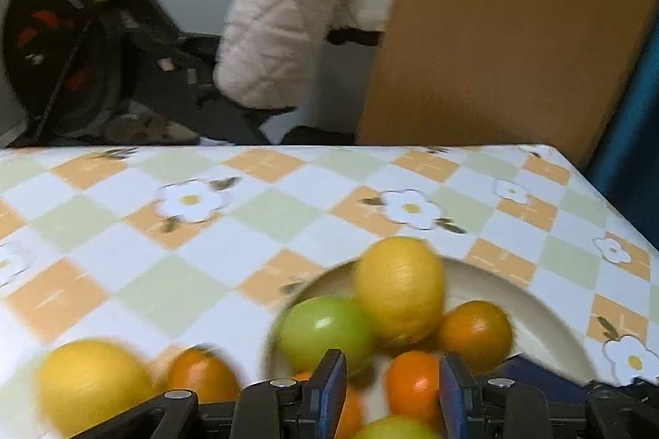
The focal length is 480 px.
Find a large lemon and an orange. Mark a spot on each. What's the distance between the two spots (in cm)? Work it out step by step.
Large lemon: pixel (399, 276), depth: about 25.8 cm
Orange: pixel (477, 329), depth: about 25.9 cm
Gap across the image: about 5.2 cm
Depth gap = 25.9 - 25.8 = 0.1 cm
Total distance = sqrt(gap across the image^2 + depth gap^2) = sqrt(5.2^2 + 0.1^2) = 5.2 cm
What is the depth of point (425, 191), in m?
0.431
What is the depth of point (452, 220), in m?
0.403
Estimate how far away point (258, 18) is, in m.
0.647
